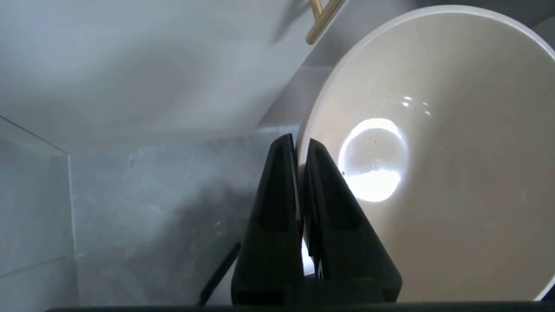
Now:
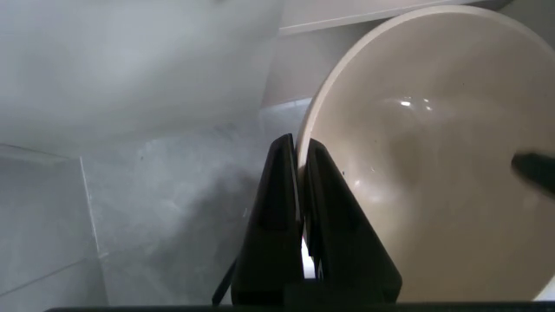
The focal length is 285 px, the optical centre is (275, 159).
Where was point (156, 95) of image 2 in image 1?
[185, 105]
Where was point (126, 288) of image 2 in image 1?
[99, 291]
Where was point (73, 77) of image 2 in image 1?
[136, 81]
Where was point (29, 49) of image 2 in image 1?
[126, 56]
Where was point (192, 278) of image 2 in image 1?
[169, 284]
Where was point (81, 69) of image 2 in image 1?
[147, 76]
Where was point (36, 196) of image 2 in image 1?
[34, 186]
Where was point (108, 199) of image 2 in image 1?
[93, 199]
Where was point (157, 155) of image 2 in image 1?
[148, 161]
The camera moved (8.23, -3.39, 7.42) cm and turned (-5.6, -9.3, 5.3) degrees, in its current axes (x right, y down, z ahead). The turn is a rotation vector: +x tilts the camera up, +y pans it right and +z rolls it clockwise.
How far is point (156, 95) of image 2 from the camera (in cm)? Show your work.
Match in image 1: (185, 105)
Lens distortion: small
Without the rotation = (185, 105) rotated by (5.6, 9.3, -5.3) degrees = (227, 85)
Parallax in x = 227 - 156 = 71 px
Pixels from centre = 227 - 275 = -48 px
Depth = (focal length * move right - pixels from centre * move ahead) / parallax = (285 * 8.23 - (-48) * 7.42) / 71 = (2345.55 - (-356.16)) / 71 = 2701.71 / 71 = 38.1 cm
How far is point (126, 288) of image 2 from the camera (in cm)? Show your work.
Match in image 1: (99, 291)
Lens distortion: small
Without the rotation = (99, 291) rotated by (5.6, 9.3, -5.3) degrees = (173, 262)
Parallax in x = 173 - 126 = 47 px
Pixels from centre = 173 - 275 = -102 px
Depth = (focal length * move right - pixels from centre * move ahead) / parallax = (285 * 8.23 - (-102) * 7.42) / 47 = (2345.55 - (-756.84)) / 47 = 3102.39 / 47 = 66.0 cm
